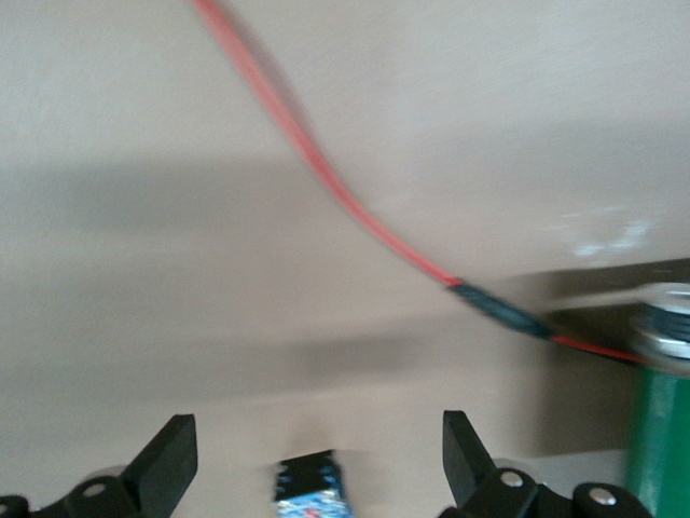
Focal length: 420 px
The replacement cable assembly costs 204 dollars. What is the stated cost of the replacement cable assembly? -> The stated cost of the replacement cable assembly is 204 dollars.
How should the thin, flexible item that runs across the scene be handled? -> It should be held gently and not pulled, so that its joined section is not strained.
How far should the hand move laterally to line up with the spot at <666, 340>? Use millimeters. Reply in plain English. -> 127mm right, roughly.
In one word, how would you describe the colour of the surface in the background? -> Grey.
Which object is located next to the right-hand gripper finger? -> A green object with a metallic top is next to the right-hand gripper finger.
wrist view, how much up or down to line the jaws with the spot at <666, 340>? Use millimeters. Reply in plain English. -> Roughly 35mm up.
